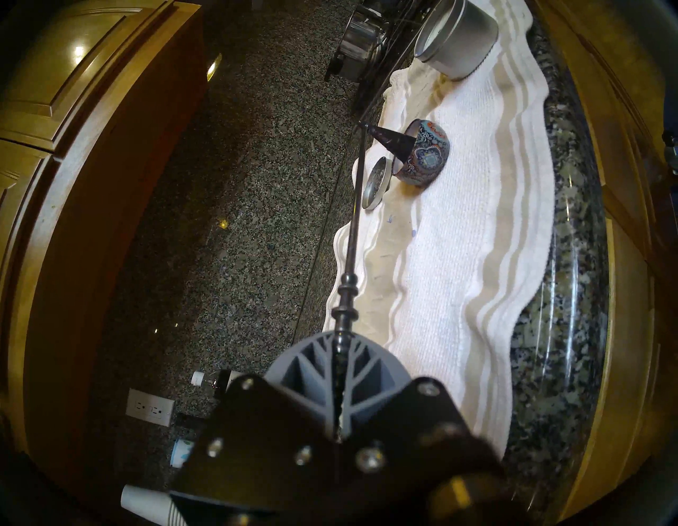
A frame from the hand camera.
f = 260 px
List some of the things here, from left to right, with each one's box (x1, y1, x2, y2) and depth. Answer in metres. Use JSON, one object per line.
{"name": "white electrical outlet", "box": [126, 388, 174, 427], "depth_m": 0.519}
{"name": "white disposable cup", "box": [170, 439, 194, 468], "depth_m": 0.482}
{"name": "white striped towel", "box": [354, 0, 554, 457], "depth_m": 0.187}
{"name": "round silver lid", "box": [362, 157, 392, 211], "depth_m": 0.390}
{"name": "silver metal canister", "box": [414, 0, 498, 80], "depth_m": 0.194}

